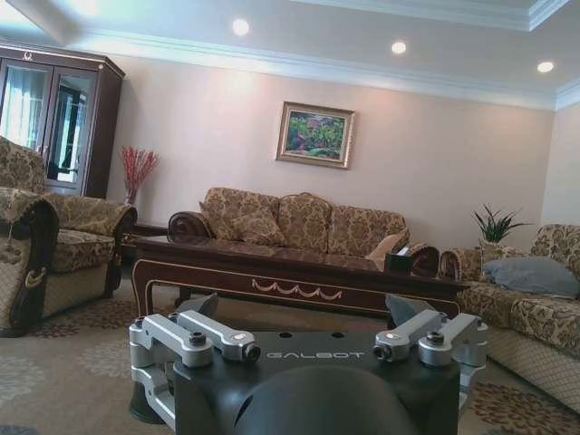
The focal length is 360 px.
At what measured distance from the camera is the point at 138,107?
388.5cm

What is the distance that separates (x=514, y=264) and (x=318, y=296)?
1393 mm

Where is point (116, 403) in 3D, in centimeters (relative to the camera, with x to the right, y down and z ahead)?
(-57.9, 62.8, 120.1)

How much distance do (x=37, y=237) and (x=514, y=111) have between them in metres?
4.494

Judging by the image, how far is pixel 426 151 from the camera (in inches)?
152.74

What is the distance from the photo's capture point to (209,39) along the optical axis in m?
3.753

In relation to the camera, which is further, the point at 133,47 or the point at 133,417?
the point at 133,47

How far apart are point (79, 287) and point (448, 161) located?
3.641 m

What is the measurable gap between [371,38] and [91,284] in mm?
3140

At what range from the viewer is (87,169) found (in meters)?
3.472

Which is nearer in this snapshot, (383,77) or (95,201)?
(95,201)

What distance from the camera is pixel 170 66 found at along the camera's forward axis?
12.736ft

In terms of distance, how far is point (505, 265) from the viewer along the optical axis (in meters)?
2.254

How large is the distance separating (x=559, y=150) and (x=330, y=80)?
2.558 meters

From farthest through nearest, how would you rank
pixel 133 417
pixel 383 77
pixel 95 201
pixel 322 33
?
pixel 383 77 → pixel 322 33 → pixel 95 201 → pixel 133 417

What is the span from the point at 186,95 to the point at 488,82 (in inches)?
130.06

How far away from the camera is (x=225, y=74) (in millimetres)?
3880

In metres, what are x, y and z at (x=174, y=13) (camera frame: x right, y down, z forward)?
(-1.059, -1.964, 3.345)

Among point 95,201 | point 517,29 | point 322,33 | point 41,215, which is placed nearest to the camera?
point 41,215

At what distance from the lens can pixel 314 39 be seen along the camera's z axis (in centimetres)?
349.8

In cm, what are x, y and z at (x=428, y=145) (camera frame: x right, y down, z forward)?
(155.4, -81.6, 388.0)

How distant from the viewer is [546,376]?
67.12 inches

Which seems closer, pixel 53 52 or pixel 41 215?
pixel 41 215
